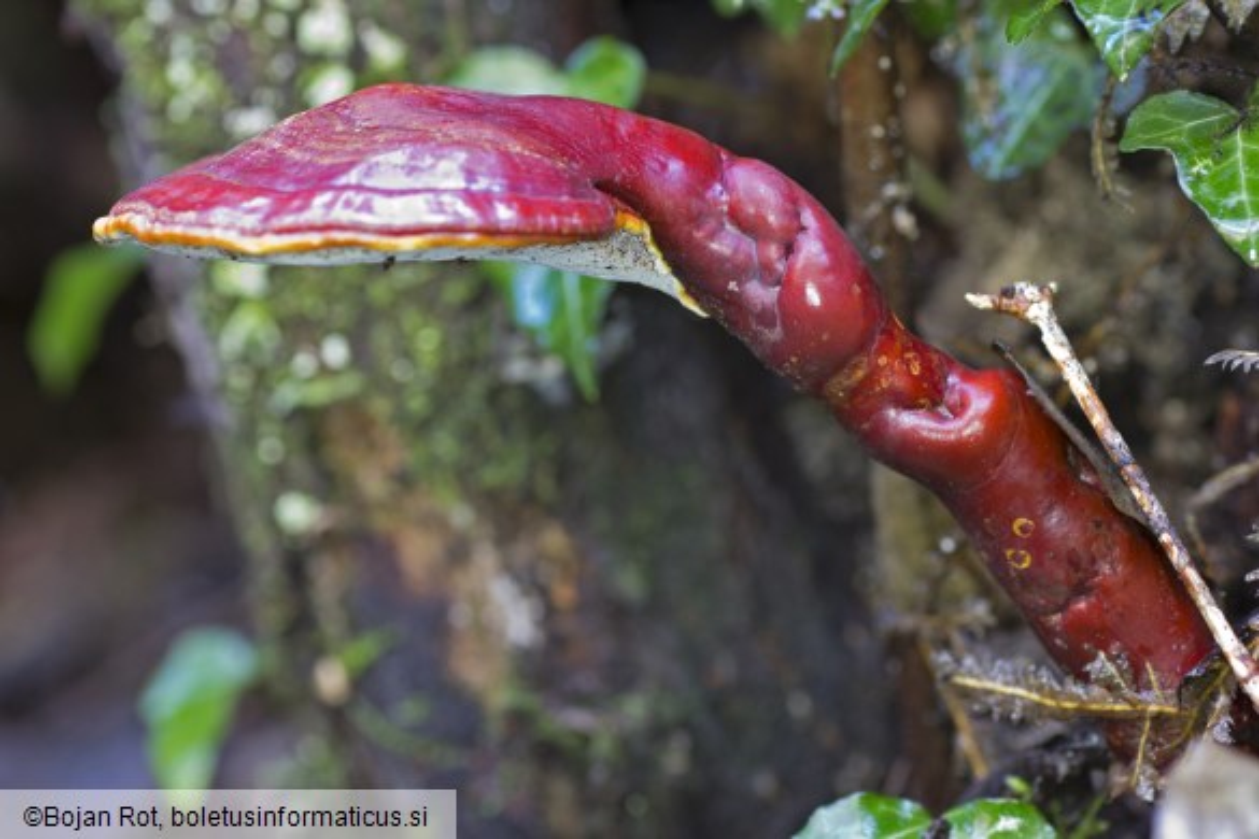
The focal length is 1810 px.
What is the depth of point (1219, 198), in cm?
24.4
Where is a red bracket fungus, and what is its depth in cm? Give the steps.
Position in the image: (724, 274)
Opposite edges: (293, 119), (1206, 635)
Size in pixels = sqrt((1206 - 293)^2 + (635 - 119)^2) = 1049 px
Real size ≈ 13.7 cm
Depth = focal length * real size / size in pixels = 1810 * 13.7 / 1049 = 23.6 cm
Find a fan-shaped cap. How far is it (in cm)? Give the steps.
Position in the image: (394, 192)
Opposite edges: (119, 201), (644, 222)
Size in pixels = sqrt((644 - 119)^2 + (222 - 201)^2) = 525 px
Real size ≈ 6.2 cm
Depth = focal length * real size / size in pixels = 1810 * 6.2 / 525 = 21.4 cm
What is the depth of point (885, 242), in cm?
30.5
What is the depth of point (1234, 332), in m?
0.345
